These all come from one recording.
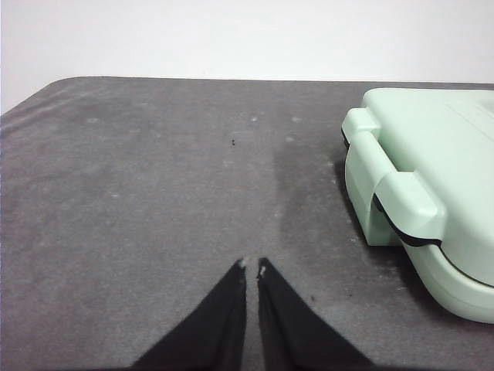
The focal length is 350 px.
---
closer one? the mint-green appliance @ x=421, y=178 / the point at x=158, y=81 mint-green appliance @ x=421, y=178
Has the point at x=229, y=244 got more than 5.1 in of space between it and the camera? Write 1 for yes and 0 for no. 1
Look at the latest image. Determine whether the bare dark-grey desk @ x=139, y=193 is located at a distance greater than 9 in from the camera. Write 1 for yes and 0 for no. 1
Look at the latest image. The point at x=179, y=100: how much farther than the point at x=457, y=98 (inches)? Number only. 9.2
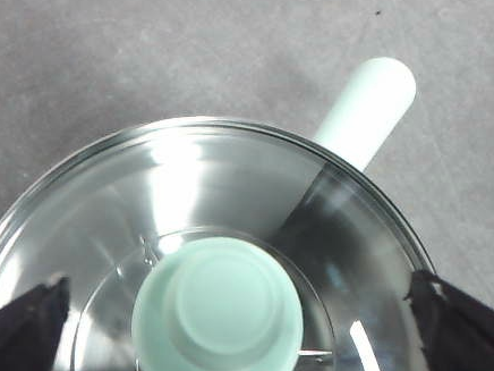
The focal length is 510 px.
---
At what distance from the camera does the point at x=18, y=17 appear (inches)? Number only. 15.2
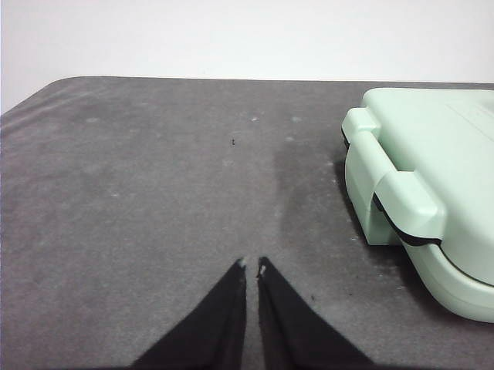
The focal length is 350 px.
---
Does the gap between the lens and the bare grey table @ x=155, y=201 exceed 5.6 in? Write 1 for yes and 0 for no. 1
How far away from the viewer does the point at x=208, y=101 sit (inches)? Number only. 23.2
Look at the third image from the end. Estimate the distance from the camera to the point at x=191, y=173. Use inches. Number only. 15.6
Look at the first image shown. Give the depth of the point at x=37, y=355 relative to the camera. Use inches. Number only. 8.5
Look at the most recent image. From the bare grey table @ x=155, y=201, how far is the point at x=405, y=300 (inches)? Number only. 9.4
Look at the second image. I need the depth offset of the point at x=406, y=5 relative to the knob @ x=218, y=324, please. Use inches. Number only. 12.2
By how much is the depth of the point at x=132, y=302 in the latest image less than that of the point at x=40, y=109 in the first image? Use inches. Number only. 11.6
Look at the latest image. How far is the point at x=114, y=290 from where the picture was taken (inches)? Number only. 10.2
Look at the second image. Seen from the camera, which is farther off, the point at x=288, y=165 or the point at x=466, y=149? point at x=466, y=149
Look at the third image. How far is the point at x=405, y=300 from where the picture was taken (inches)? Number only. 10.0
